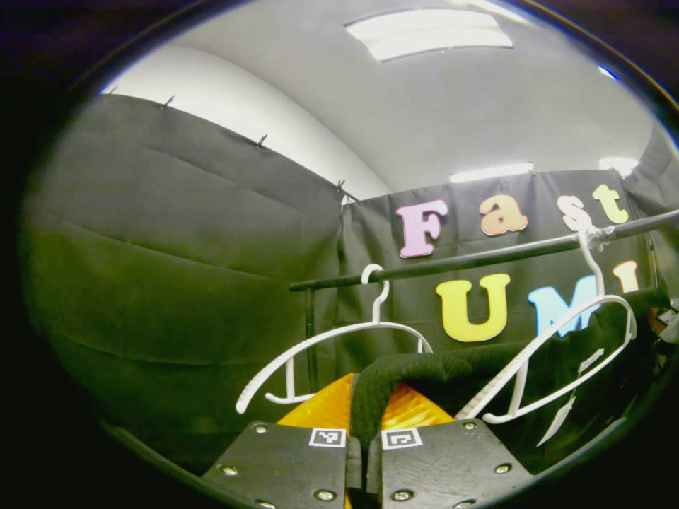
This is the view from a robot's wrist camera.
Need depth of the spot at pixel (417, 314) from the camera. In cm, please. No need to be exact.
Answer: 94
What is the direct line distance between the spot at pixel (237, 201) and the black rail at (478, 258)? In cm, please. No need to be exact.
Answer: 92
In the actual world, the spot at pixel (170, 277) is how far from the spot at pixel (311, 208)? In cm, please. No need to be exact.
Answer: 84
